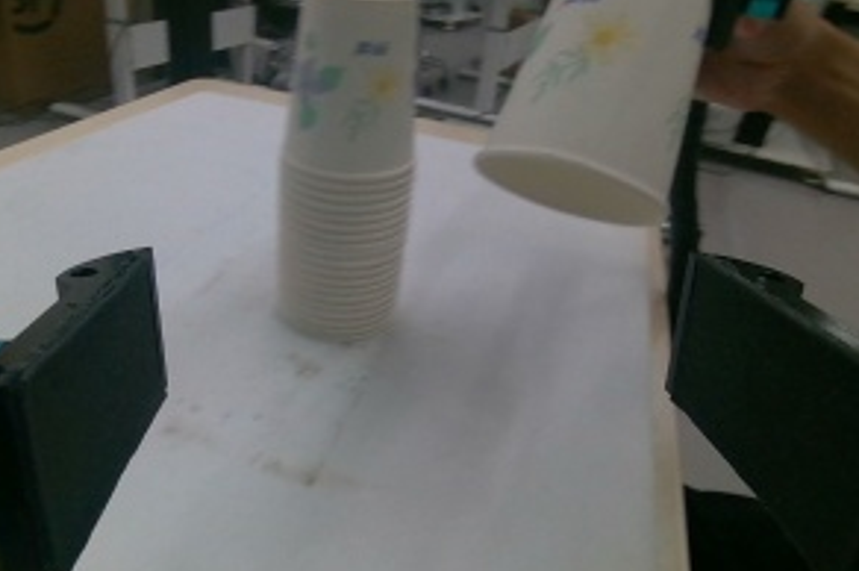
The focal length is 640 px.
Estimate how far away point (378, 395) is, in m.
0.33
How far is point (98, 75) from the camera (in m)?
2.60
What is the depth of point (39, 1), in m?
2.28
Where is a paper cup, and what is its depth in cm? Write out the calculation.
Location: (357, 48)
Edge pixels: (296, 72), (413, 83)
Span in the image = √((413 - 296)² + (83 - 72)²) = 118 px
Actual span ≈ 5.6 cm
Depth = focal length · actual span / span in the image = 640 · 5.6 / 118 = 30.4 cm
